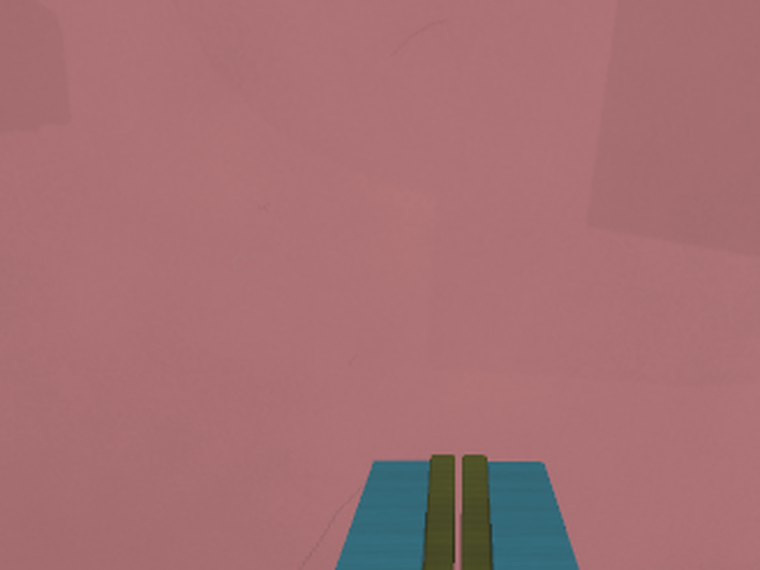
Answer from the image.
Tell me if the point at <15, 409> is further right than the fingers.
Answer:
No
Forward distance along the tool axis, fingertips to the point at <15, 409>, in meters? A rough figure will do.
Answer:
It's 0.06 meters.
